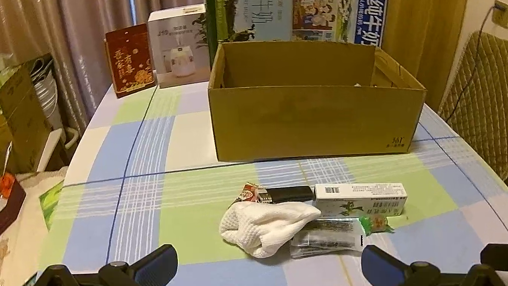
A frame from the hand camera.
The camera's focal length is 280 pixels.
The tabletop @ (134, 150) is how far from the camera, in centimeters?
~46.6 centimeters.
Check which of the red-wrapped sweet @ (249, 191) and the white knitted sock @ (268, 228) is farther from the camera.
The red-wrapped sweet.
Which is further into the scene, the open cardboard box @ (315, 120) or the green-wrapped sweet @ (376, 223)?
The open cardboard box.
Give me the range from the camera to the long white medicine carton @ (361, 200). Answer in centimeters.
~34.5 centimeters.
